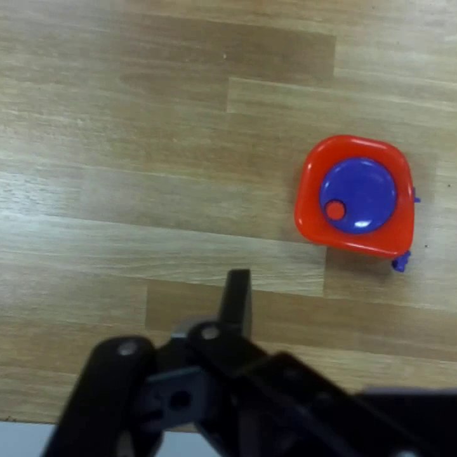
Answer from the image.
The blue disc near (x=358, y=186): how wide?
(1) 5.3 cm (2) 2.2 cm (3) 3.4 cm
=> 3
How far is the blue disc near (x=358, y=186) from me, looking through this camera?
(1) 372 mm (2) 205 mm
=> 2
